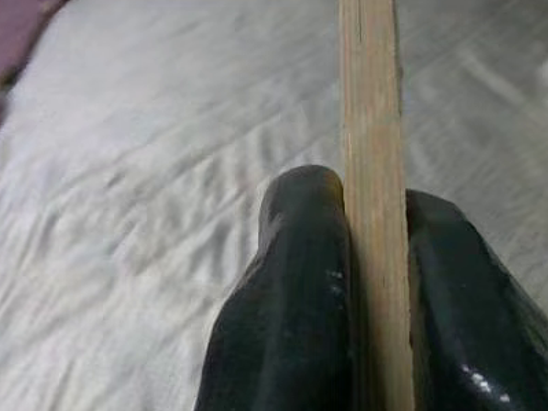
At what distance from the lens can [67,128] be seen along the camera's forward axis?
83.5 centimetres

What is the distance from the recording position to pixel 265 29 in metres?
1.08

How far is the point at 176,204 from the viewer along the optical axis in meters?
0.68

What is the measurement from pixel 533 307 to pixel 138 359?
48.8 cm

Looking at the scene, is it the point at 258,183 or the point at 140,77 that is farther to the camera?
the point at 140,77

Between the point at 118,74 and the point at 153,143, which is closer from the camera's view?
the point at 153,143

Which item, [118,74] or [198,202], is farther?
[118,74]

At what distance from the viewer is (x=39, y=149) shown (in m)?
0.80

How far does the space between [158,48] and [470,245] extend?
103.3 cm

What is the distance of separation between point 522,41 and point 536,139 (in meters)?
0.34

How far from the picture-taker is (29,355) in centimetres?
52.7

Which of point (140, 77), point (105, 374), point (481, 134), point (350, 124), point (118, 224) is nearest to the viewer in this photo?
point (350, 124)

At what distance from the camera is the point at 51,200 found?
703 mm

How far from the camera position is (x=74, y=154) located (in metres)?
0.78

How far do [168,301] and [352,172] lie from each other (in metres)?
0.50

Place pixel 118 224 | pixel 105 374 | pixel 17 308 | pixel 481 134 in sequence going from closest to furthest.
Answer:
pixel 105 374
pixel 17 308
pixel 118 224
pixel 481 134

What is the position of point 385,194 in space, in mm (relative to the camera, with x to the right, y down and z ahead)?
(15, -2, 77)

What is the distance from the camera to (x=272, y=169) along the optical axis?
71.8 centimetres

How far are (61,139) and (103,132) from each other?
0.189 feet

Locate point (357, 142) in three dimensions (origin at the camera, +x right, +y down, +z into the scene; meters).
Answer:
(0.013, -0.010, 0.085)

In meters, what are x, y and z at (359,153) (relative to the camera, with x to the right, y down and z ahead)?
(0.013, -0.008, 0.083)

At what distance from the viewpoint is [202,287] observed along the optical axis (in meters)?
0.57

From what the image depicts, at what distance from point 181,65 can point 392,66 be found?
932 millimetres
